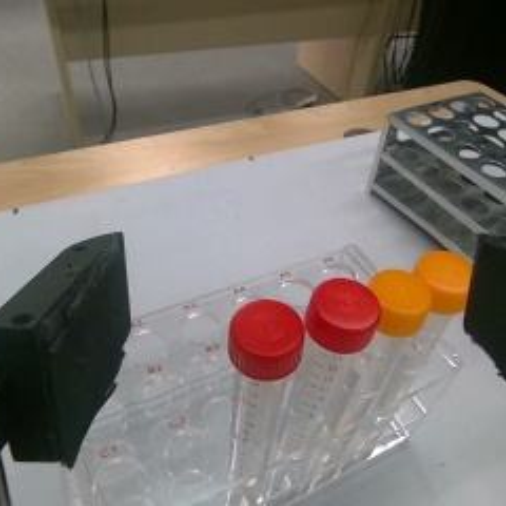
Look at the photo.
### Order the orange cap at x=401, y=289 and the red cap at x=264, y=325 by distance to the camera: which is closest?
It looks like the red cap is nearer.

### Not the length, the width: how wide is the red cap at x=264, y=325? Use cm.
It's about 1.9 cm across.

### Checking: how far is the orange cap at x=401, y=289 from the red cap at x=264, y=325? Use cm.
Roughly 4.9 cm.

